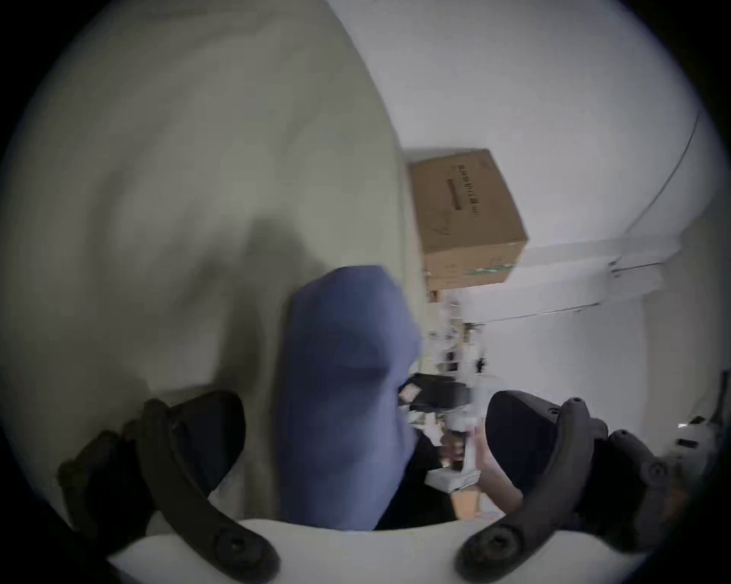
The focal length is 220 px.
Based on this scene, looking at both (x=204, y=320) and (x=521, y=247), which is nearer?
(x=204, y=320)

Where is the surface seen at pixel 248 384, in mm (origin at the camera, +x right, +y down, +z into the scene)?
(-56, 44, 88)

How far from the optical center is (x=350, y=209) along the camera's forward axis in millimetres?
227

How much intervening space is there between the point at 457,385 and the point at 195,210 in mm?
296

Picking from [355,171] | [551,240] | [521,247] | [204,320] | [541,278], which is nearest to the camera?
[204,320]

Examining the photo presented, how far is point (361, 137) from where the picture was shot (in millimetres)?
297

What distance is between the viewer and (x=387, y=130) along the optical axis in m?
0.572

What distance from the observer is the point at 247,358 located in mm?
90

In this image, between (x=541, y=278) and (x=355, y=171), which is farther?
(x=541, y=278)

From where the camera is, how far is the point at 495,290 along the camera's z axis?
272.1cm

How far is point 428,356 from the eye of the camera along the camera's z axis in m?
0.812

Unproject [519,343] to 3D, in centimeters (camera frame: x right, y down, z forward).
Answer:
(240.5, 79.8, 278.8)

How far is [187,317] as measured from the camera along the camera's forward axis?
0.064 metres

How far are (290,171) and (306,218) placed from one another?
3.7cm

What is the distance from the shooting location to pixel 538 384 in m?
2.465

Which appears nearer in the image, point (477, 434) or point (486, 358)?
point (477, 434)

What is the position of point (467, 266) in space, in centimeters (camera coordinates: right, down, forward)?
(49.6, -13.1, 98.3)

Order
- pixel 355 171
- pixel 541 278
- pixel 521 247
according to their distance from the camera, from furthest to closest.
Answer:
pixel 541 278 > pixel 521 247 > pixel 355 171

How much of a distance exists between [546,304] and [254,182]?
3.818m

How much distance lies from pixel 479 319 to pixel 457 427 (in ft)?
10.874

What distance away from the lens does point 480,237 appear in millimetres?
818

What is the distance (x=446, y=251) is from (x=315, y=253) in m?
0.818

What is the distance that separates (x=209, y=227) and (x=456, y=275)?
1.153 m
